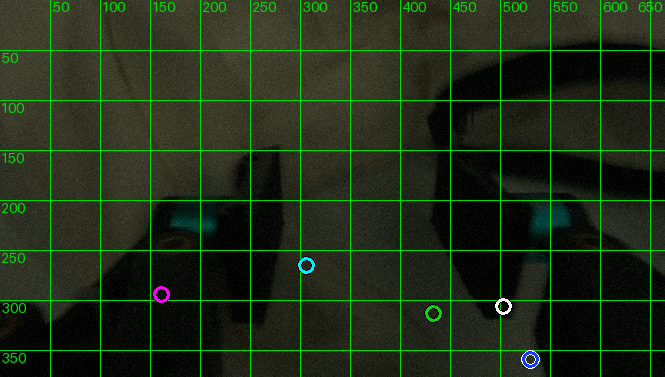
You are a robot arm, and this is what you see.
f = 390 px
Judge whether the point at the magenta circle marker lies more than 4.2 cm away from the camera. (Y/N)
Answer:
Y
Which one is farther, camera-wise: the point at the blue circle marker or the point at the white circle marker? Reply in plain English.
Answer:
It's the point at the blue circle marker.
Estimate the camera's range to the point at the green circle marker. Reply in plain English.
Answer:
Roughly 10.1 cm.
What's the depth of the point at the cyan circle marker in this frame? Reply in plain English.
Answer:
Maybe 9.3 cm.
